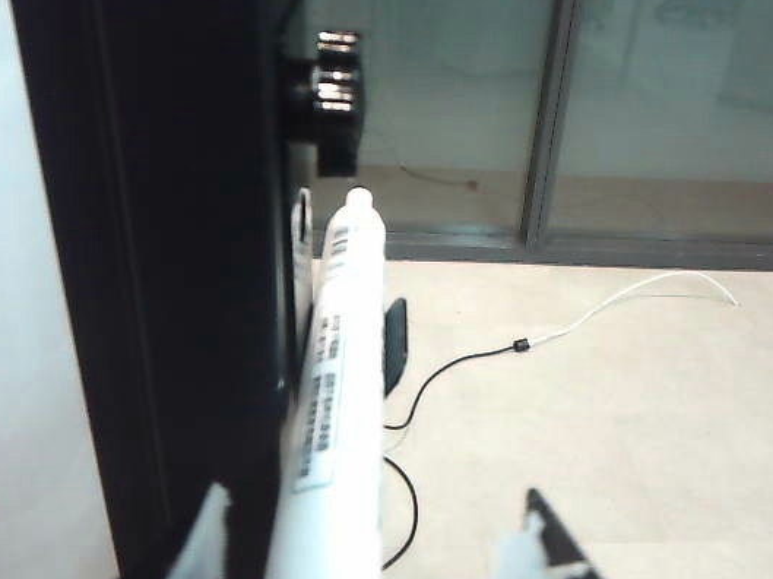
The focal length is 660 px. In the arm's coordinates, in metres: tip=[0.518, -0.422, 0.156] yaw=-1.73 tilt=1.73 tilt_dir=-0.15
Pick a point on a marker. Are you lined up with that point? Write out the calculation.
Marker: at (336, 388)
Where the gripper would land, going straight down: (375, 497)
Error right in the image ≈ -0.009 m
Error up in the image ≈ 0.017 m
Image right, in the arm's axes = (cos(yaw), sin(yaw)) = (cos(-1.73), sin(-1.73)) = (-0.159, -0.987)
Image up, in the arm's axes = (-sin(yaw), cos(yaw)) = (0.987, -0.159)
Move = error right * image right + error up * image up = -0.009 * (-0.159, -0.987) + 0.017 * (0.987, -0.159) = (0.018, 0.006) m
New position = tip + move = (0.518, -0.422) + (0.018, 0.006) = (0.536, -0.416) m
Distance to move = sqrt(0.018^2 + 0.006^2) = 0.019 m
Lined up (within 0.02 m)? 0.019 < 0.02, so yes
